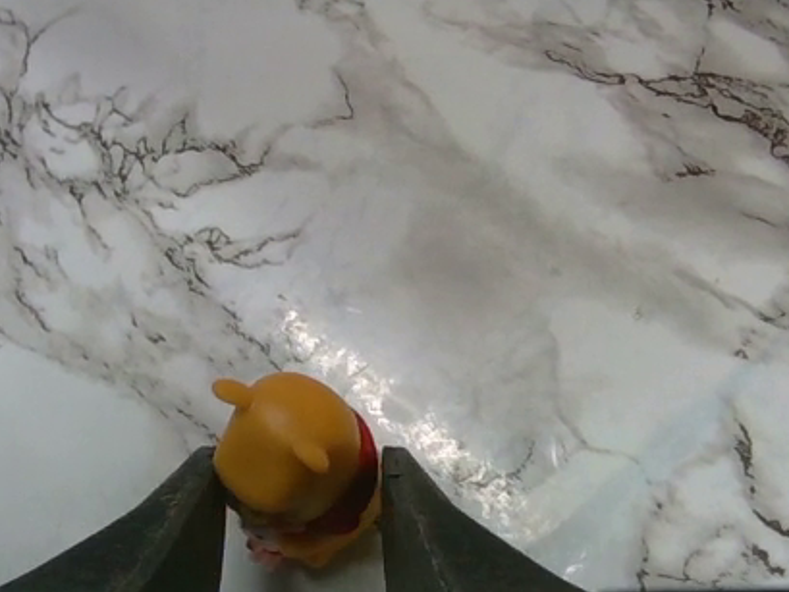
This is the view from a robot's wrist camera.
- Is the orange-brown figurine positioned less than 0.06 m from the arm's fingertips? True or false?
- True.
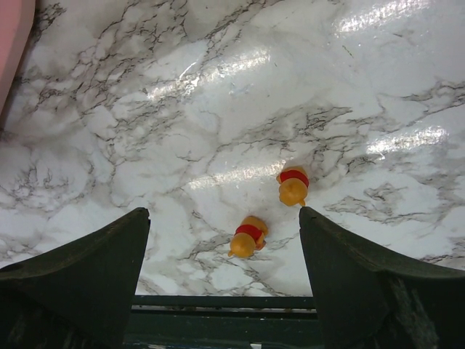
- Is the small yellow toy near <248, 240> positioned less than 0.06 m from the arm's fingertips? True or false?
- False.
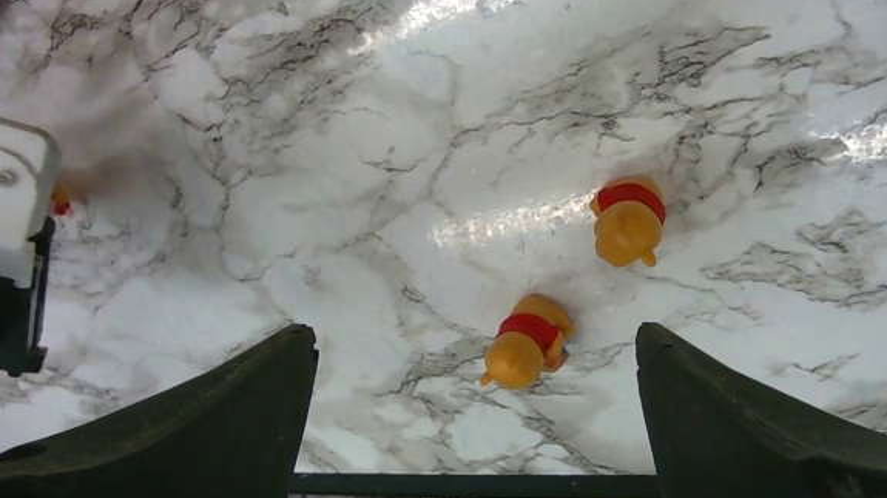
- Is the small yellow toy near <529, 346> positioned less than 0.056 m from the arm's fingertips? True or false?
- False.
